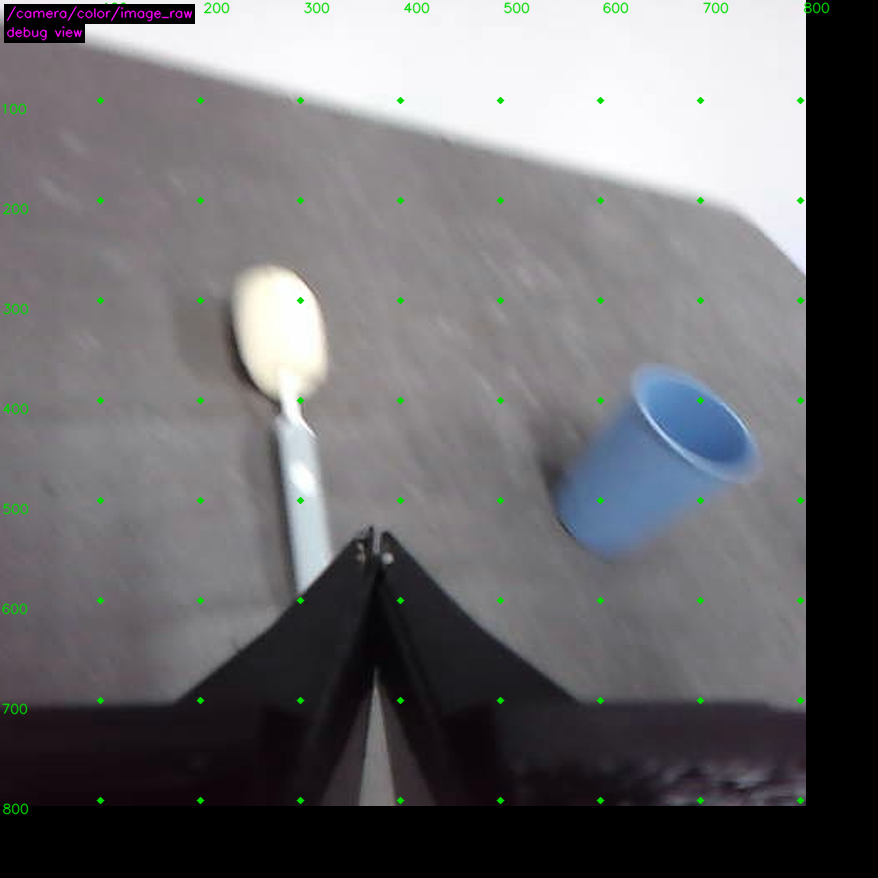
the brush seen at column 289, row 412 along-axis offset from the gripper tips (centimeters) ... 30.3
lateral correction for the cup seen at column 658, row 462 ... right
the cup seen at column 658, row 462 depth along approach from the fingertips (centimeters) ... 28.2
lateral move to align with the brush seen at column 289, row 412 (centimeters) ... left 4.9
